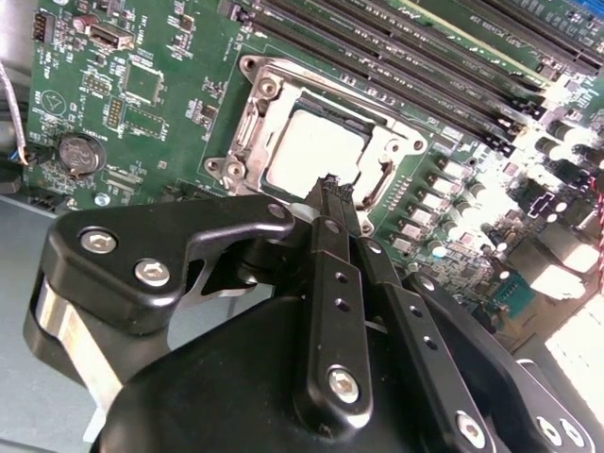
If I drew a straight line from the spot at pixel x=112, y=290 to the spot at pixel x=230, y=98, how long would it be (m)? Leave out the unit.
0.140
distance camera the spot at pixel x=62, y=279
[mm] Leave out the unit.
68
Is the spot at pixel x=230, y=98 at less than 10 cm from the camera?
No.
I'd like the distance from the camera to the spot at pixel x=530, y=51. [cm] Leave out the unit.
17.1
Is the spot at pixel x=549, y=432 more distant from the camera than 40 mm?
Yes.
